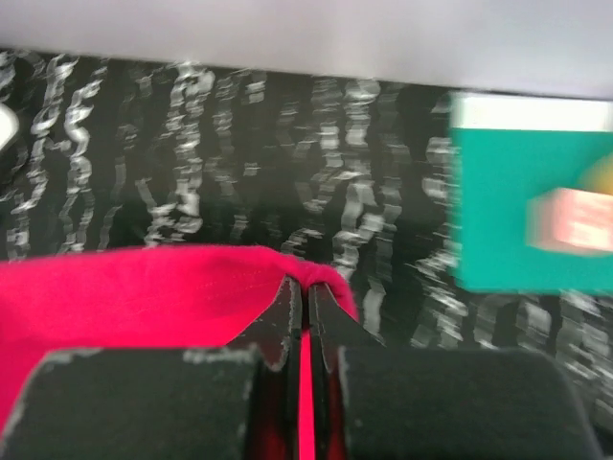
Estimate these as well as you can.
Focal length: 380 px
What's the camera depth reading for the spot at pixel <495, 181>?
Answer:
0.458m
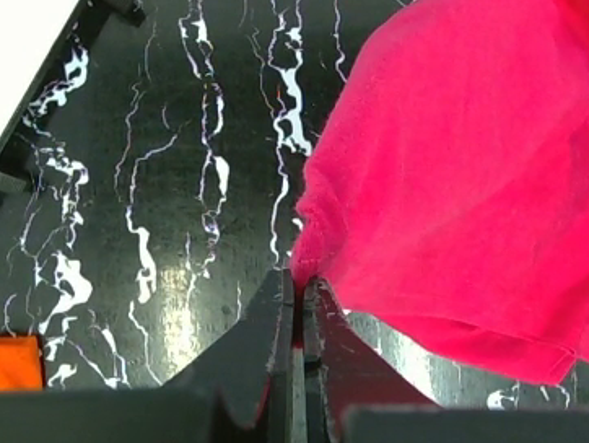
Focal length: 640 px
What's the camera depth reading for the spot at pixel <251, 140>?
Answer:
0.443m
